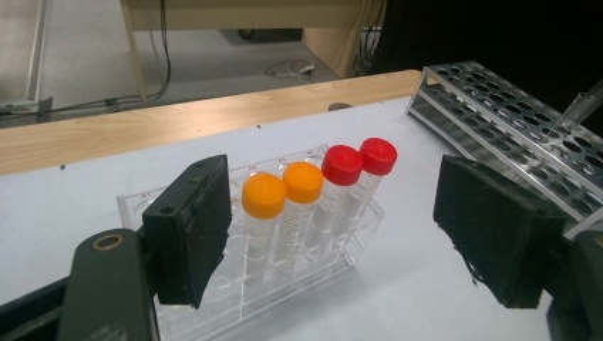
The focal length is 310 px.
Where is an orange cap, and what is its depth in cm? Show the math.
Location: (262, 201)
Edges: (263, 174), (263, 218)
Size in pixels = 218 − 174 = 44 px
Physical size ≈ 2.1 cm
Depth = focal length × physical size ÷ size in pixels = 310 × 2.1 ÷ 44 = 14.8 cm
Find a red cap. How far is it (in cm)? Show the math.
Location: (342, 164)
Edges: (324, 158), (360, 172)
Size in pixels = √((360 − 324)² + (172 − 158)²) = 39 px
Physical size ≈ 2.0 cm
Depth = focal length × physical size ÷ size in pixels = 310 × 2.0 ÷ 39 = 15.9 cm
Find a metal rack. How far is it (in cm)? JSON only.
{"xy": [475, 94], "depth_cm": 36.5}
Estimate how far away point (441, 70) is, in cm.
40.7
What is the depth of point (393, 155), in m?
0.171
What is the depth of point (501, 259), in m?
0.073
